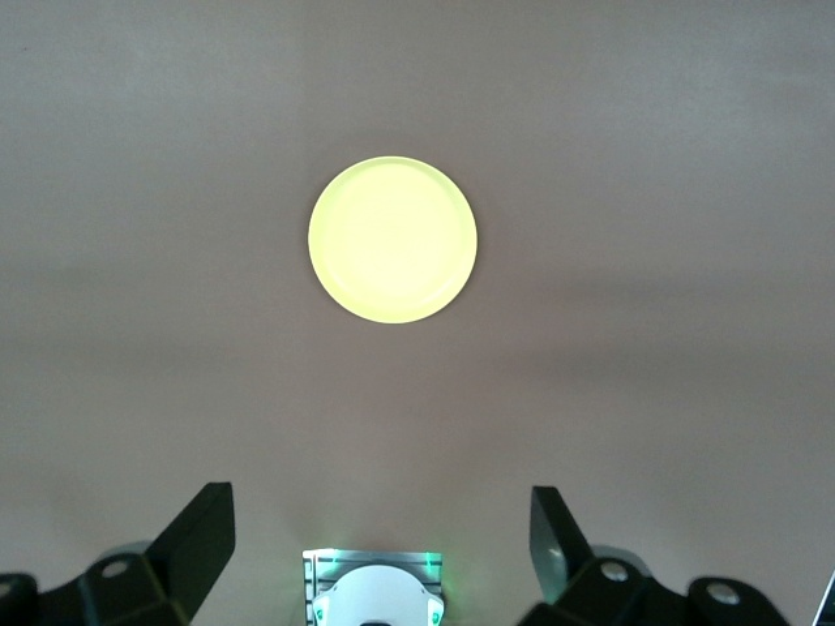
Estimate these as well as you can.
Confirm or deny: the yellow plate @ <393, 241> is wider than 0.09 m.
Yes
